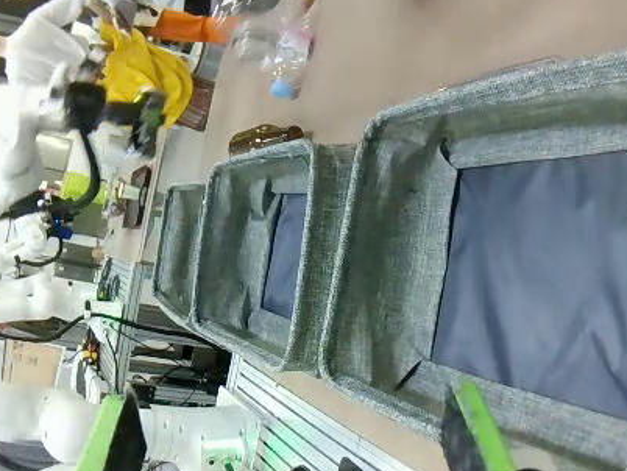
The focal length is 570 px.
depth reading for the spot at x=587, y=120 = 33 cm
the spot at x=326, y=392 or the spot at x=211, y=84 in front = the spot at x=326, y=392
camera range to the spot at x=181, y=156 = 246 cm
